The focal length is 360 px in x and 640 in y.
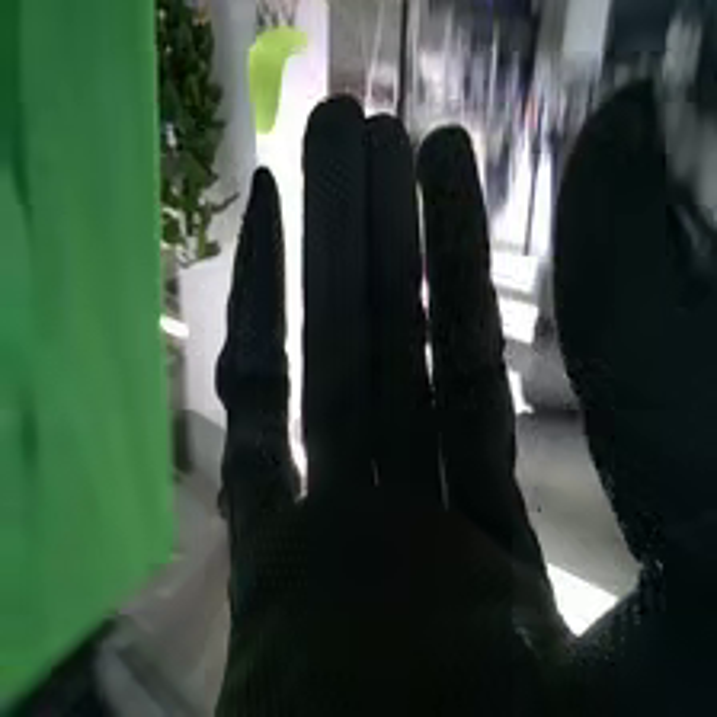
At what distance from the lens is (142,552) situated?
1.245m

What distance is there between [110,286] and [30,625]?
58.8 cm

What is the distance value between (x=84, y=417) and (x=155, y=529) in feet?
1.118

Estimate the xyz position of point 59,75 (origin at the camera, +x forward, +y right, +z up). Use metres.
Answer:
(0.899, -0.759, 0.396)

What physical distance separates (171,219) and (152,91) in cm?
177.4

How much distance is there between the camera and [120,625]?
234.5 cm

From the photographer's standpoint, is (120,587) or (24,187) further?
(120,587)

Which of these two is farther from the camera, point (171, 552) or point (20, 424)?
point (171, 552)

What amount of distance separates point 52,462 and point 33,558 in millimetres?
161

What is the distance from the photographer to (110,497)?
113.6cm

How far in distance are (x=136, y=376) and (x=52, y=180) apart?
0.375 m

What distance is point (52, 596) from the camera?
1.057 meters

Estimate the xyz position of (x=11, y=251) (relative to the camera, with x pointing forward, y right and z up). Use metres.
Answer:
(0.866, -0.846, 0.142)

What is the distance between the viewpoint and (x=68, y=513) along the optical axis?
105.2 centimetres

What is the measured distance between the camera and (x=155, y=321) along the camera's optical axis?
117.2 centimetres

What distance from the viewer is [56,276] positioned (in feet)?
3.088

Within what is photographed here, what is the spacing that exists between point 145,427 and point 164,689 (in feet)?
4.821

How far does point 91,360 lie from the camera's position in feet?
3.397

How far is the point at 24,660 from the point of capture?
3.383ft

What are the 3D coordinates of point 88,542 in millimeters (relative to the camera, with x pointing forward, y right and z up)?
(1104, -844, -324)
